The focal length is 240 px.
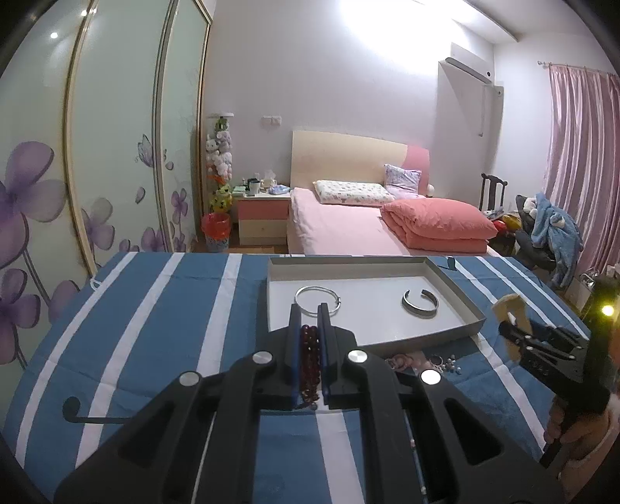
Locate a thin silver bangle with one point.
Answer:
(317,299)

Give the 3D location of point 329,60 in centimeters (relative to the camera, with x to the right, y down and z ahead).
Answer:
(19.0, -181.3, 170.7)

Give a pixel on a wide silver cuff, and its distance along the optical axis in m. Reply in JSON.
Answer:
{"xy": [421, 304], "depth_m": 0.372}

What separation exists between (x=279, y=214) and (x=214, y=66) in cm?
160.6

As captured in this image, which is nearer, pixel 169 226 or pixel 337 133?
pixel 169 226

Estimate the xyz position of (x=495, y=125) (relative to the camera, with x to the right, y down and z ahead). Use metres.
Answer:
(2.482, -1.697, 2.085)

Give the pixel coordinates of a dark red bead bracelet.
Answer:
(309, 361)

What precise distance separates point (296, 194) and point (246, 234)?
1.847 ft

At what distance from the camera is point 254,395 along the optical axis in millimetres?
63

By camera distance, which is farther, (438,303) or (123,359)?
(438,303)

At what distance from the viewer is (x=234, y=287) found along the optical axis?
1.250 feet

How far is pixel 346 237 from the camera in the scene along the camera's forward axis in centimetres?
135.5

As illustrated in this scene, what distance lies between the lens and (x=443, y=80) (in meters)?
1.839

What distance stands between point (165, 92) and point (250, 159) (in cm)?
109.5

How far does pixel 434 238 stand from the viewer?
1226 millimetres

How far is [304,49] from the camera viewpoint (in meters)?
1.628

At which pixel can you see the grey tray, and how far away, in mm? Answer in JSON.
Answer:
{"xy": [387, 323], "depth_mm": 329}

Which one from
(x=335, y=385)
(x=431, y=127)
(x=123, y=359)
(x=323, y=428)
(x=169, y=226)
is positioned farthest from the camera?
(x=431, y=127)

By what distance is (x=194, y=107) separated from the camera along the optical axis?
1.613 m

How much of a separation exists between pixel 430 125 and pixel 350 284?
2544 millimetres

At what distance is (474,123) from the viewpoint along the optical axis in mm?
2101

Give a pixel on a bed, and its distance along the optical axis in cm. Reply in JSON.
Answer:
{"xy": [349, 228], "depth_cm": 146.0}
